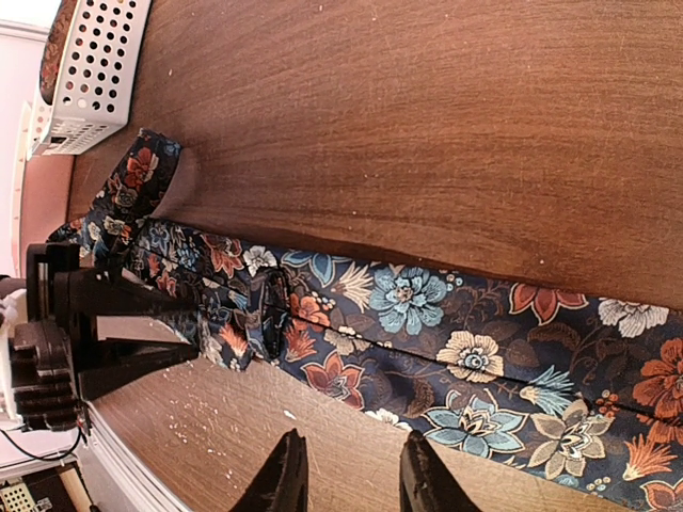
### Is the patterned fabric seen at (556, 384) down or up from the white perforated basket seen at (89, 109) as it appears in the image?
down

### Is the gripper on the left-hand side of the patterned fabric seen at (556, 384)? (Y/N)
Y

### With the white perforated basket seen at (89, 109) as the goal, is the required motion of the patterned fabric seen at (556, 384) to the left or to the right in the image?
left

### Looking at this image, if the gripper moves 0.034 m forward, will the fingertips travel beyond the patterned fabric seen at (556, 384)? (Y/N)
Y

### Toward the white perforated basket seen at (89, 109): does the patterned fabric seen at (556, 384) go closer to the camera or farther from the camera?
farther

